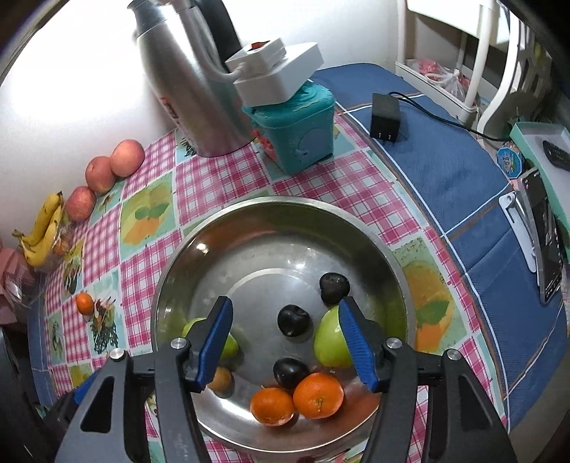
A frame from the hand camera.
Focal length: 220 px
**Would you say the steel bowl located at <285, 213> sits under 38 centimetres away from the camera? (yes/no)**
Yes

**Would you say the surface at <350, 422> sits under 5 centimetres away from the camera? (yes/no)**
No

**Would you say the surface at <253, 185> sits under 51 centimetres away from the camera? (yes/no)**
Yes

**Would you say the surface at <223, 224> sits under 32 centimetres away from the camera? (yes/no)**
Yes

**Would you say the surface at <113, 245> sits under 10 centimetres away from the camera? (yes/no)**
No

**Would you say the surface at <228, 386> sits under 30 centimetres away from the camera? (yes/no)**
Yes

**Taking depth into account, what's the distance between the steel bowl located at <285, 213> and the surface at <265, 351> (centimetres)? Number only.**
13.0

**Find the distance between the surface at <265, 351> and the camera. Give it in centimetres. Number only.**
18.4

